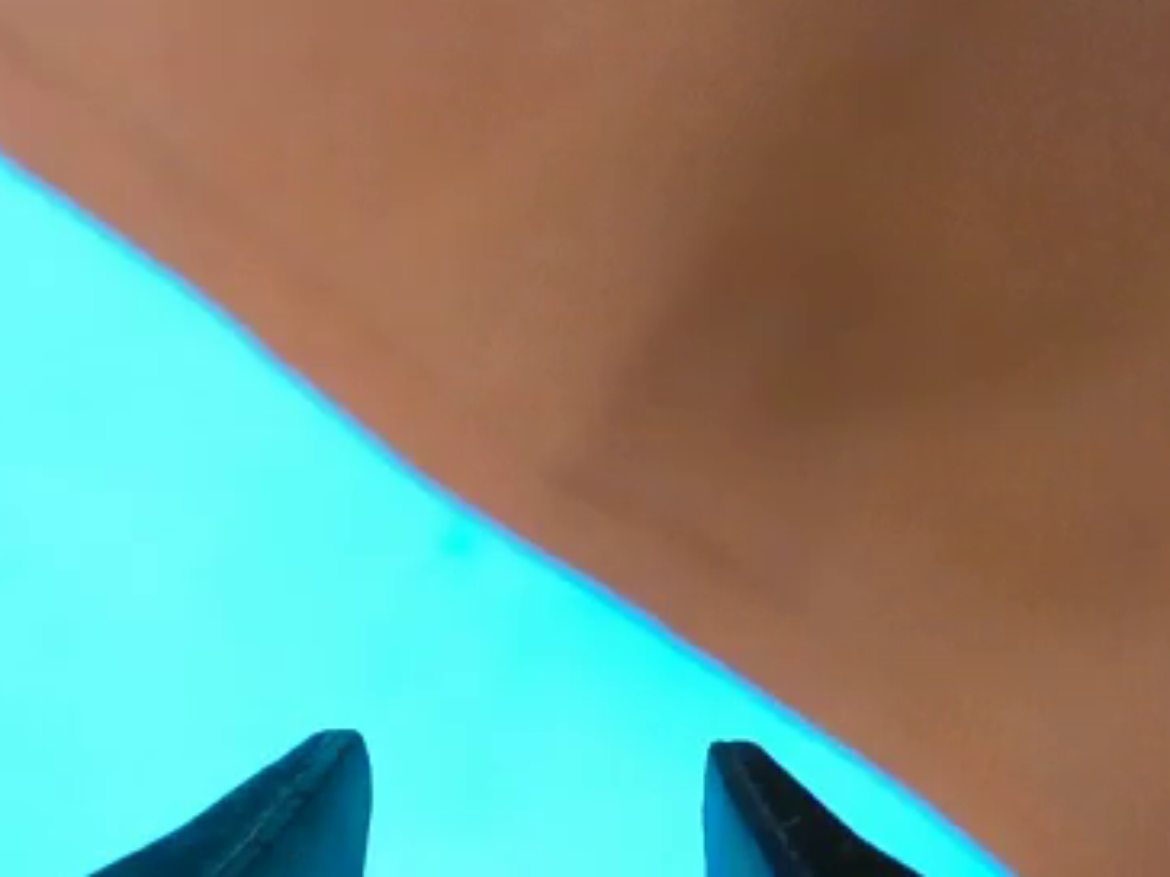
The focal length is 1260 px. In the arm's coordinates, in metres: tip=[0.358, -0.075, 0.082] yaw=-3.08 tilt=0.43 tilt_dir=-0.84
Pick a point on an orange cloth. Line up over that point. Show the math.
Orange cloth: pixel (1020, 271)
Going straight down, the gripper lands at: (649, 538)
Offset right in the picture ≈ 0.048 m
Offset up in the picture ≈ 0.047 m
Picture right, in the arm's axes = (cos(yaw), sin(yaw)) = (cos(-3.08), sin(-3.08)) = (-0.998, -0.062)
Picture up, in the arm's axes = (-sin(yaw), cos(yaw)) = (0.062, -0.998)
Move = offset right * picture right + offset up * picture up = 0.048 * (-0.998, -0.062) + 0.047 * (0.062, -0.998) = (-0.045, -0.050) m
Target = tip + move = (0.358, -0.075) + (-0.045, -0.050) = (0.313, -0.125) m
Distance to move = sqrt((-0.045)^2 + (-0.050)^2) = 0.067 m
Lined up to begin with (within 0.02 m)? 0.067 >= 0.02, so no
